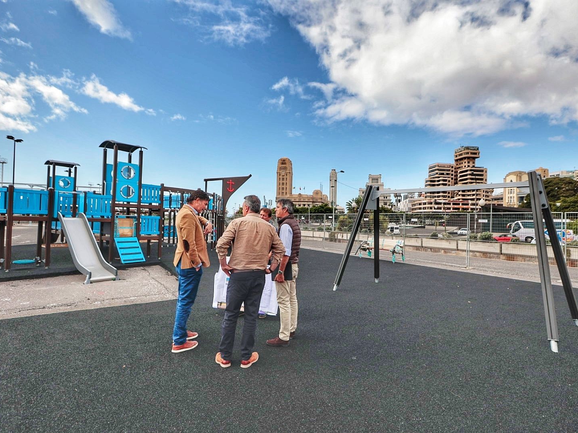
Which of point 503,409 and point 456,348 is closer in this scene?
point 503,409

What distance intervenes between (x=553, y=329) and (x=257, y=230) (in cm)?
382

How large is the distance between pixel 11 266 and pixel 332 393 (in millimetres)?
9993

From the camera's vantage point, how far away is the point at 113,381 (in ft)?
9.37

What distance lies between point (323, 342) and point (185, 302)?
1.81m

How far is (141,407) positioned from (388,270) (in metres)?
8.29

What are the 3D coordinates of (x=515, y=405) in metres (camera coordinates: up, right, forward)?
(-1.67, 2.00, 2.49)

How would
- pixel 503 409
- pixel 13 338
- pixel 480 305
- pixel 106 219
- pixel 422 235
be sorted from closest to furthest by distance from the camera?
pixel 503 409 → pixel 13 338 → pixel 480 305 → pixel 106 219 → pixel 422 235

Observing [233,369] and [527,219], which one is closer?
[233,369]

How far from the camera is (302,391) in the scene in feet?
8.88

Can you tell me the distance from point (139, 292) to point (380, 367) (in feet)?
17.2

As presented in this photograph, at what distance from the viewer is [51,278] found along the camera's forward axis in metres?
7.39

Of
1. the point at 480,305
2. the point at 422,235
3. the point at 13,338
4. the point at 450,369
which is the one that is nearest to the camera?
the point at 450,369

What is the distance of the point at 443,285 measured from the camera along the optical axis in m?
7.20

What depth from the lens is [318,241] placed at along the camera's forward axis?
20.8 m

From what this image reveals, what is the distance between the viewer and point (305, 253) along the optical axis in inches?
548

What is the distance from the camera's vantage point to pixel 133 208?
1024cm

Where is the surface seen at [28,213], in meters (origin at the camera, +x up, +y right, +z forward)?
(0.06, -7.21, 8.39)

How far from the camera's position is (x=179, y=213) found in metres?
3.44

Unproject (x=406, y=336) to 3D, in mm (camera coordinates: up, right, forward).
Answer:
(-1675, 1632, 3959)

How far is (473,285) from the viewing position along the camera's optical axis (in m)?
7.16

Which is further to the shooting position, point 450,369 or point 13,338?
point 13,338

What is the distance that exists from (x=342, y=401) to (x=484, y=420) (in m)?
1.14
